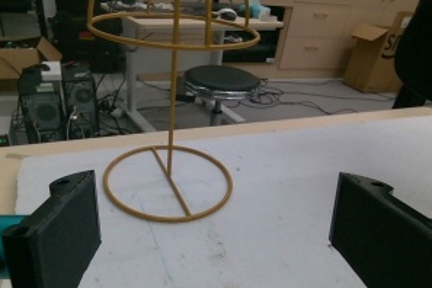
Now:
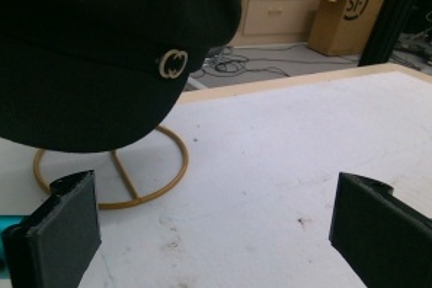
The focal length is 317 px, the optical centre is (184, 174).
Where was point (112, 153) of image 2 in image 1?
[167, 175]
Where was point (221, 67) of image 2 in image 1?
[256, 99]
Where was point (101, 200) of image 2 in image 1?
[159, 213]
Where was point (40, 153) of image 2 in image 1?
[107, 171]
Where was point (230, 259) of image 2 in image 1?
[268, 272]
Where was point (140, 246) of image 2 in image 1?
[192, 254]
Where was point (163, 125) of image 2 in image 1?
[209, 154]
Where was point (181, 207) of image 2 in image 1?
[226, 225]
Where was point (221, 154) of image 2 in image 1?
[261, 183]
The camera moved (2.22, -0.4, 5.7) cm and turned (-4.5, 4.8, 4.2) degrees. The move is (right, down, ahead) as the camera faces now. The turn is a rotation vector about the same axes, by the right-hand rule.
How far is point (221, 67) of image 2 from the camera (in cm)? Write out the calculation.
Match in image 1: (256, 99)
Lens distortion: small
Corrected for the turn = (256, 99) rotated by (4.5, -4.8, -4.2) degrees = (223, 69)
Disparity in x = 223 − 221 = 2 px, too small to triangulate
Depth by eye ≈ 246.7 cm
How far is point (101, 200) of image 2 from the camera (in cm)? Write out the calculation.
Match in image 1: (159, 213)
Lens distortion: small
Corrected for the turn = (159, 213) rotated by (4.5, -4.8, -4.2) degrees = (134, 191)
Disparity in x = 134 − 101 = 33 px
Pixels from centre = 134 − 184 = -50 px
Depth = (focal length × move right − pixels from centre × move ahead) ÷ disparity = (317 × 2.22 − (-50) × 5.7) ÷ 33 = (703.74 − (-285)) ÷ 33 = 988.74 ÷ 33 = 30.0 cm
